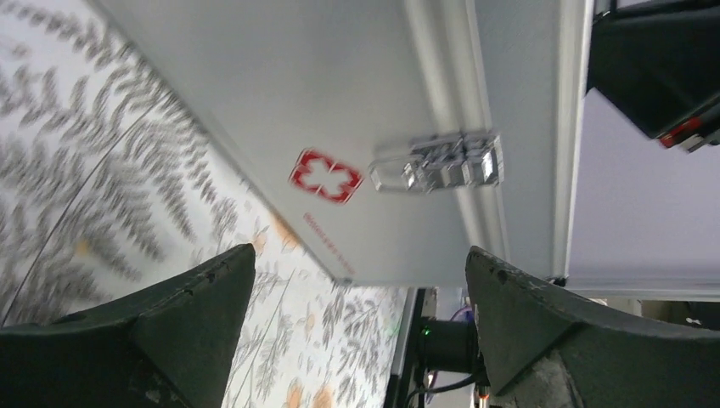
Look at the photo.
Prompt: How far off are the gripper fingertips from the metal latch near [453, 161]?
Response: About 5.5 centimeters from the metal latch near [453, 161].

